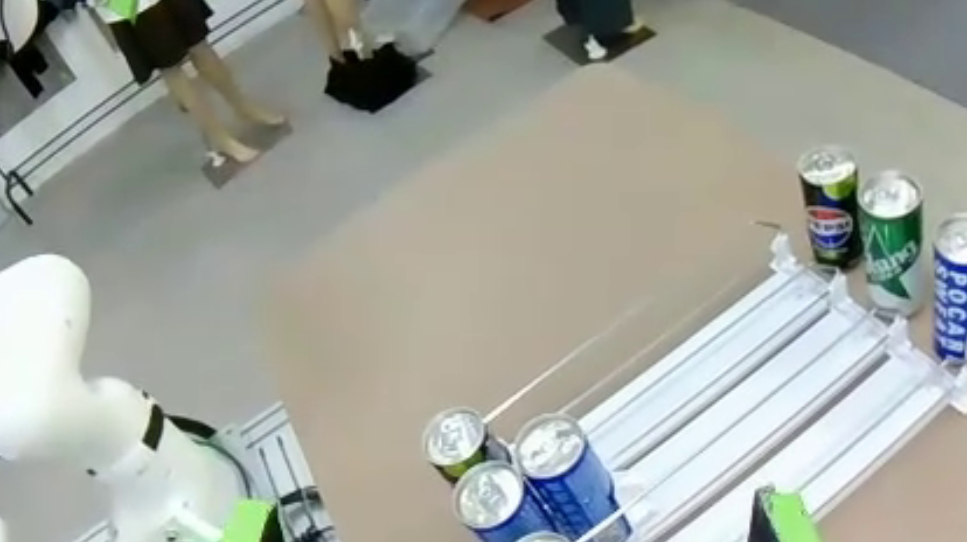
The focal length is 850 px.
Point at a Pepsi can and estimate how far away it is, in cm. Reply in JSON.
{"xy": [498, 505], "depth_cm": 54.9}
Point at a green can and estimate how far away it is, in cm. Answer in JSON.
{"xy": [893, 225], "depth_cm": 62.3}
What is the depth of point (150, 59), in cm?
271.2
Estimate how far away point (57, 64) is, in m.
3.790
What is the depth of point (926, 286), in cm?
70.8
